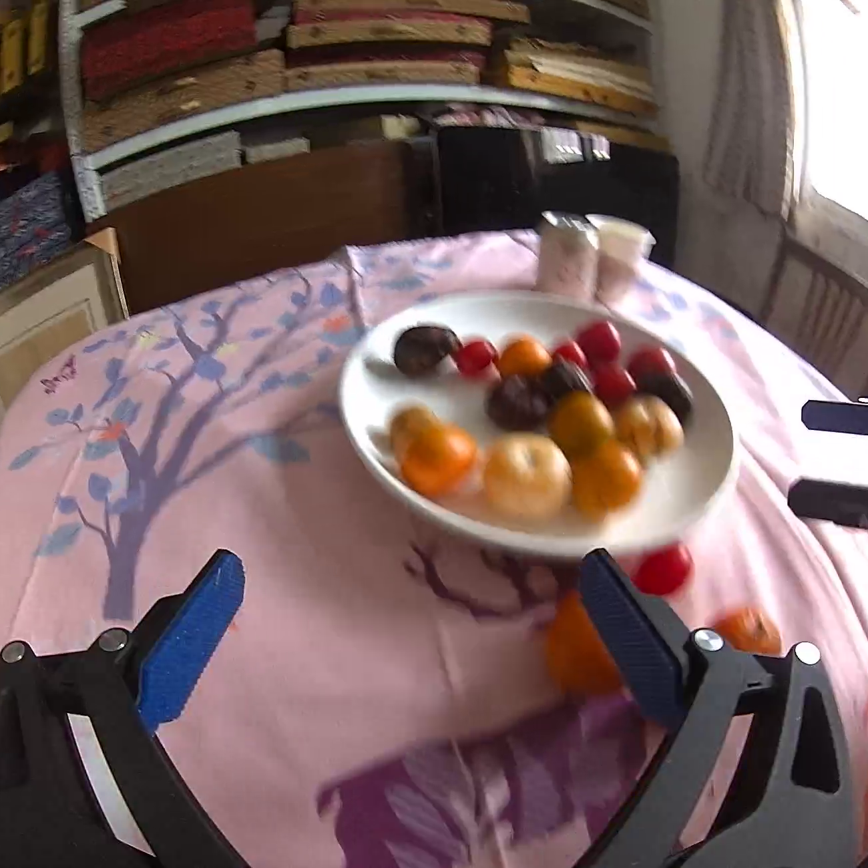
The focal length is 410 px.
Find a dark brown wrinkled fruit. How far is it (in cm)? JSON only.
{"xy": [421, 348], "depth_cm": 26.8}
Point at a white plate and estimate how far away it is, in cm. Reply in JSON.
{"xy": [681, 486], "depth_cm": 20.0}
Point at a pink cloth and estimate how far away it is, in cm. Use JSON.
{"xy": [376, 712], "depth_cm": 14.0}
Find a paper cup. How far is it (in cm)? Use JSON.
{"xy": [625, 245], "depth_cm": 34.2}
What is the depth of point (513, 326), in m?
0.33
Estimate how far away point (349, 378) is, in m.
0.24
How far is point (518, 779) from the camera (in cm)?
11.5
